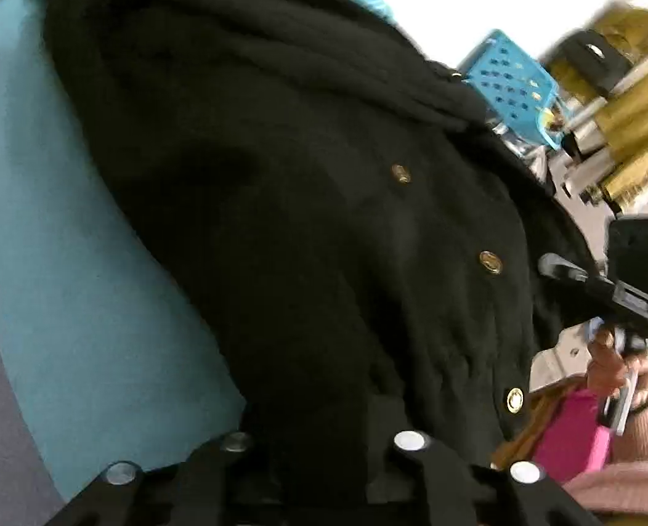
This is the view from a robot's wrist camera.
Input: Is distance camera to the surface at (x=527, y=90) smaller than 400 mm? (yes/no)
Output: No.
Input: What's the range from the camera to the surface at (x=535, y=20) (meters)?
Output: 0.737 m.
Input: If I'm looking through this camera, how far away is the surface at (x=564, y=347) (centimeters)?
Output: 181.3 cm.
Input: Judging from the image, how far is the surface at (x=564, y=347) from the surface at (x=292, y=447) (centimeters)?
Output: 226.3 cm.
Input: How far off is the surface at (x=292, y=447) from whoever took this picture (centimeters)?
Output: 7.7 cm.
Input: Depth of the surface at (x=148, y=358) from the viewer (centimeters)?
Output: 10.1 cm.
